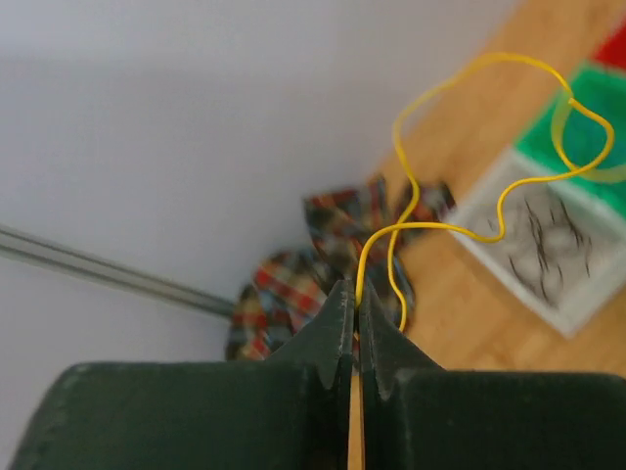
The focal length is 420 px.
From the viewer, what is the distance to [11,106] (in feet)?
1.795

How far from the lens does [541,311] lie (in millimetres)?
399

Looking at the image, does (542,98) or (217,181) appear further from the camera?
(217,181)

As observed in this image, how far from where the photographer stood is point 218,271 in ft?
2.634

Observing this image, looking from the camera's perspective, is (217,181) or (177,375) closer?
(177,375)

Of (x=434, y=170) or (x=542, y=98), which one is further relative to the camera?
(x=434, y=170)

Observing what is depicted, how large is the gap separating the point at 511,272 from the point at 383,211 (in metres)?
0.264

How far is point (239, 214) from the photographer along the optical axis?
0.743 metres

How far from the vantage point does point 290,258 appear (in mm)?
746

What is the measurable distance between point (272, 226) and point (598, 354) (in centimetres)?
54.4

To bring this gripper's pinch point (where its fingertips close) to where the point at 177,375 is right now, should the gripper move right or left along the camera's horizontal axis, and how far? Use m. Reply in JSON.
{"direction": "left", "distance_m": 0.027}

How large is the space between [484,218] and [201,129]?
41.7 cm

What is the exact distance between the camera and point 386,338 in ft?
0.304

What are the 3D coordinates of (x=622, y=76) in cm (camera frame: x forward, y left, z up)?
(40.5, -32.2, 16.5)

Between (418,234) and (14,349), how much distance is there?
1.767ft

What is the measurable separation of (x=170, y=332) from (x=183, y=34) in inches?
17.53

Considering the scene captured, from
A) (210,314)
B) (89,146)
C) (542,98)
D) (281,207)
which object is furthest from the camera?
(210,314)

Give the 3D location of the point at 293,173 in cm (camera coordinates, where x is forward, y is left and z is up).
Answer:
(73.0, 3.0, 10.4)

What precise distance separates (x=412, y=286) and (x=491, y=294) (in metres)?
0.126

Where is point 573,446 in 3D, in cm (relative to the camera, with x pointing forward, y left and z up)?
(2.8, -1.9, -1.5)

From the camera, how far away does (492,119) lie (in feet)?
2.011

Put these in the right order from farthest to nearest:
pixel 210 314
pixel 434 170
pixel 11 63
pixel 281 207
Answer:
pixel 210 314 > pixel 281 207 > pixel 434 170 > pixel 11 63

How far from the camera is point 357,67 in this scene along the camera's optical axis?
65.1 cm

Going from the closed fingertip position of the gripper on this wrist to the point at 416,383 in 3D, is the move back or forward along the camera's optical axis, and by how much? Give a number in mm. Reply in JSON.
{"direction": "back", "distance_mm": 115}

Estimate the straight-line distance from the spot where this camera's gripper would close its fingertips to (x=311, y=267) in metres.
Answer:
0.566

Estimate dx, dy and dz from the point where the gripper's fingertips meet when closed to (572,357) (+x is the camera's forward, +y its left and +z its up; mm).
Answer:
(266, -257, -110)

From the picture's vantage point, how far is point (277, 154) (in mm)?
699
